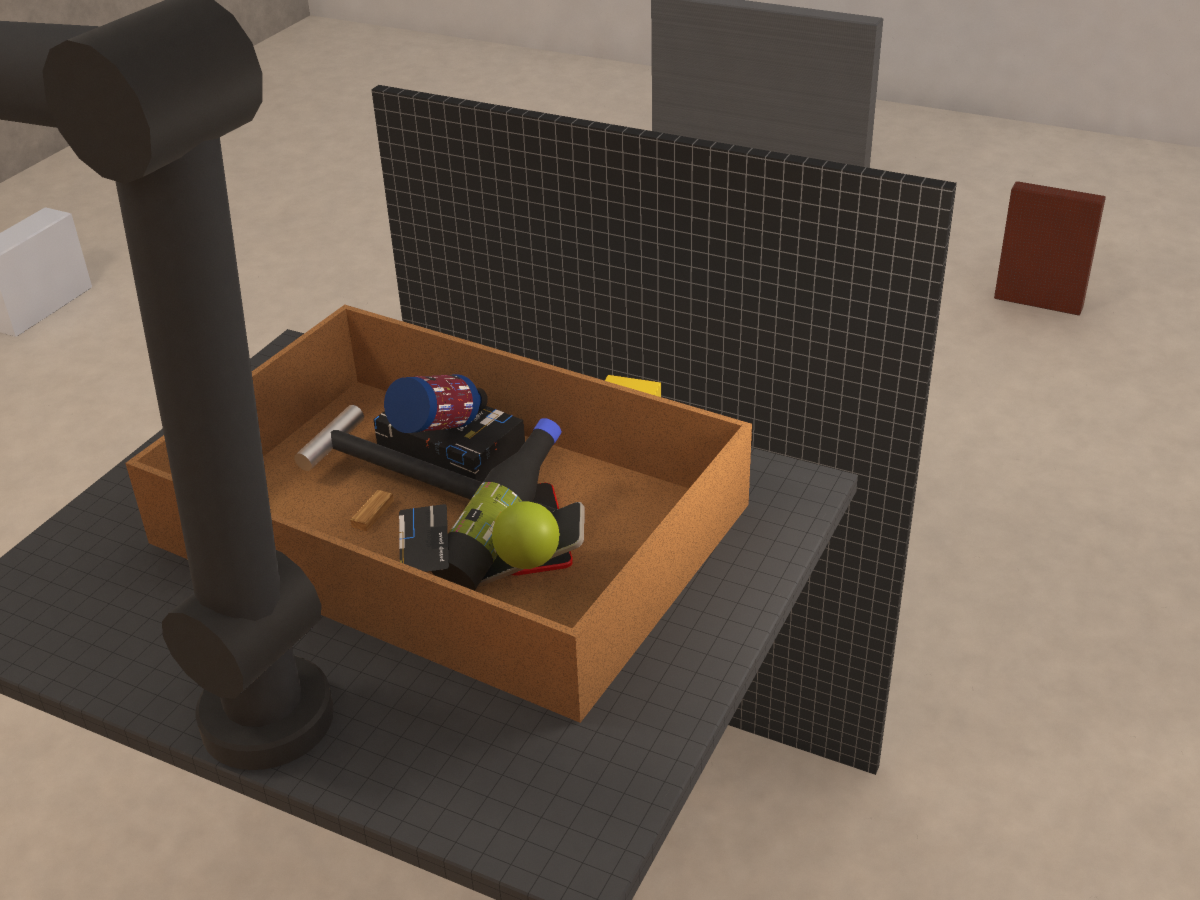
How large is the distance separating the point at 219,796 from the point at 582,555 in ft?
3.859

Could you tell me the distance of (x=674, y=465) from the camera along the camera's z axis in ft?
5.557

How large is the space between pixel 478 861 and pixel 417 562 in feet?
1.197

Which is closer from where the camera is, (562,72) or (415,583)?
(415,583)

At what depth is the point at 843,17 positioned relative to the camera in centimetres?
385.9

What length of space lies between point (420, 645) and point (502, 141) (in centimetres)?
88.3

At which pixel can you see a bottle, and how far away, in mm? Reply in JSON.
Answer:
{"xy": [433, 403], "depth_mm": 1608}

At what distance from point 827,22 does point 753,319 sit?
2.133 m

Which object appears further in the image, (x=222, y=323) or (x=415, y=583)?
(x=415, y=583)

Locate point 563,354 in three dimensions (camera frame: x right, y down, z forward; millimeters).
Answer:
(-59, -154, 2230)

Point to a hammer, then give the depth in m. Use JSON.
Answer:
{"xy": [381, 456], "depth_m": 1.706}

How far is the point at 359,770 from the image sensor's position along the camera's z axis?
4.467ft

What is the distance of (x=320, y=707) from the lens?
4.539ft

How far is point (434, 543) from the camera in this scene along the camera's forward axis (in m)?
1.529

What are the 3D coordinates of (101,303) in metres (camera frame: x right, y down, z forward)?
(-1.398, -0.411, 3.881)

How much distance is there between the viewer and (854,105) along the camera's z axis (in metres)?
3.964

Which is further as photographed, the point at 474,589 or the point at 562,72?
the point at 562,72

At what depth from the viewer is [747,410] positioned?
212.5 centimetres

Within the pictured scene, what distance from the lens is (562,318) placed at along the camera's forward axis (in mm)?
2190
